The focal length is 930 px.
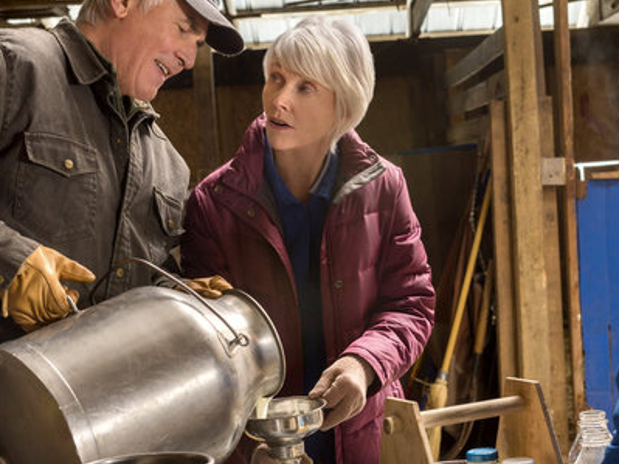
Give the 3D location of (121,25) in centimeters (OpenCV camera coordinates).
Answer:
(-38, -42, 193)

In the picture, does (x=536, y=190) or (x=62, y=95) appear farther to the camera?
(x=536, y=190)

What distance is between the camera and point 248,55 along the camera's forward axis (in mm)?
7209

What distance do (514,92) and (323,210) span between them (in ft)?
7.91

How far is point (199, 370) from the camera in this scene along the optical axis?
1.44 metres

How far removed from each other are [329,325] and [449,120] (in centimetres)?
498

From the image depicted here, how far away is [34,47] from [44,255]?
0.47m

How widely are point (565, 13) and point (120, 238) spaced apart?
10.6 ft

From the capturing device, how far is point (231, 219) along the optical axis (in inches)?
90.4

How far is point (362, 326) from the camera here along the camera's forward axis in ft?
7.46

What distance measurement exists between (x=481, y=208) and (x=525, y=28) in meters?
1.07

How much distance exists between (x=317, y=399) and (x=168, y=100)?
19.9ft

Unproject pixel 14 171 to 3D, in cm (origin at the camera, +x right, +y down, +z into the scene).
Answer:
(-54, -11, 173)

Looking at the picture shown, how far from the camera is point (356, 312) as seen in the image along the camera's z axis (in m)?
2.26

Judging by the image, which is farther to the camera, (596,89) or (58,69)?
(596,89)

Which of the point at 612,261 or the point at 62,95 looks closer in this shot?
the point at 62,95

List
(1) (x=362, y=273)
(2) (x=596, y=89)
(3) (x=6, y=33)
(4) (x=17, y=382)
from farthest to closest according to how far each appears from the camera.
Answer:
(2) (x=596, y=89) → (1) (x=362, y=273) → (3) (x=6, y=33) → (4) (x=17, y=382)

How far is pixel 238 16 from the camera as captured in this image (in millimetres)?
6658

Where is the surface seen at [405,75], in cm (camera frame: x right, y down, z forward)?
(74, -120, 714)

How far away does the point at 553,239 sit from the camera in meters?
4.68

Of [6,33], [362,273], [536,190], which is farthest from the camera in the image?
[536,190]

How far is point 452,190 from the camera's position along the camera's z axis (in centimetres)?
624

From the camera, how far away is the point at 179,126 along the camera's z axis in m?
7.48
